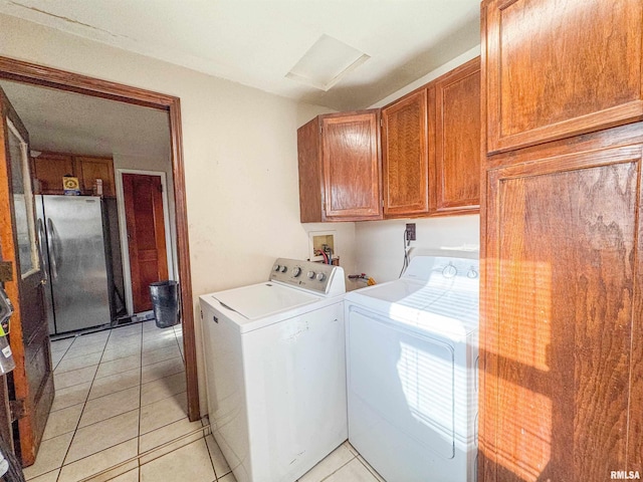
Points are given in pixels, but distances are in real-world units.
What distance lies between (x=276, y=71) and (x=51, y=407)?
9.55 feet

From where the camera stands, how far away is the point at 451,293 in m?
1.40

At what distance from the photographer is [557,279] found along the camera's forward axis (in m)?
0.73

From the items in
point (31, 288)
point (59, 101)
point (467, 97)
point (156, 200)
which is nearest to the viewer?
point (467, 97)

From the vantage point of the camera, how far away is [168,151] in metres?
3.54

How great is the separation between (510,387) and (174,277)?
4251 millimetres

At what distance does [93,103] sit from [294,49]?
1.89m

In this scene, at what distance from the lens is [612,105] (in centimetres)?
61

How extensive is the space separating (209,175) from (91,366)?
2314 millimetres

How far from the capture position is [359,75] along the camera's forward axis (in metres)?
1.77

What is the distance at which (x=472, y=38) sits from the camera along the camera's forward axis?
1409mm

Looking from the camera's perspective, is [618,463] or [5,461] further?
[5,461]

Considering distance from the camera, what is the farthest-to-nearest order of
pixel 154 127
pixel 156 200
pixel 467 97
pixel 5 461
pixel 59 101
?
1. pixel 156 200
2. pixel 154 127
3. pixel 59 101
4. pixel 467 97
5. pixel 5 461

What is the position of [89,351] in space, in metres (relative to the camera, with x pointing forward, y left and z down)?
(2.71, 2.46, 1.18)

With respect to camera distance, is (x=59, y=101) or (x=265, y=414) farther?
(x=59, y=101)

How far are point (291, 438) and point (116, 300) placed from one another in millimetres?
3502

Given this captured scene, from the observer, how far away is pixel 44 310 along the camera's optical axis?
191cm

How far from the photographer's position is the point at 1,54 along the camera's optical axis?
118 cm

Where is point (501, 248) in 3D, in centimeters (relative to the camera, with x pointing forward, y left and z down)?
(85, -60, 3)

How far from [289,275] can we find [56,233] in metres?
3.09

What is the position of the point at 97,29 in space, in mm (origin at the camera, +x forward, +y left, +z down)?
(1281, 1125, -1064)

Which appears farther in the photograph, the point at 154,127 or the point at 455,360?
the point at 154,127

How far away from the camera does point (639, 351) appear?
0.60 meters
